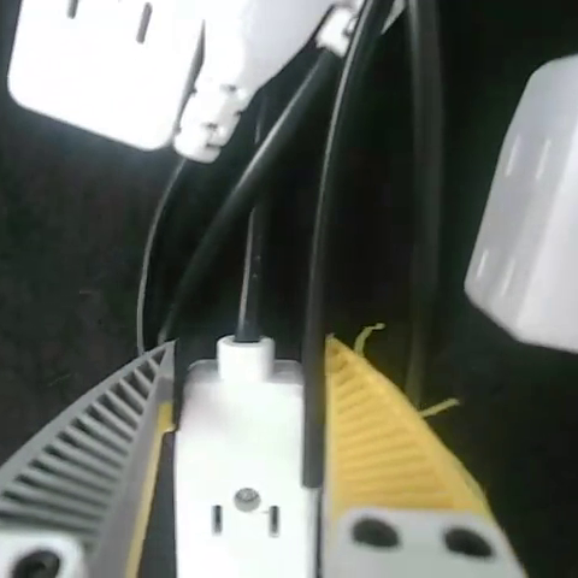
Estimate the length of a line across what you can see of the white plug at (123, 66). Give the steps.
Real span ≈ 2.9 cm
Endpoints: (14, 47), (192, 79)
Span in the image = √((192 - 14)² + (79 - 47)²) = 181 px
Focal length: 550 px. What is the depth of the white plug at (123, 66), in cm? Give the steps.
Distance from the camera = focal length × real span / span in the image = 550 × 2.9 / 181 = 8.8 cm
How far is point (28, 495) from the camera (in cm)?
8.2
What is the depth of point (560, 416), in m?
0.126
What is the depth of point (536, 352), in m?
0.122
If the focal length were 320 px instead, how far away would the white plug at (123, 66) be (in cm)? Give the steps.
Distance from the camera = focal length × real span / span in the image = 320 × 2.9 / 181 = 5.1 cm
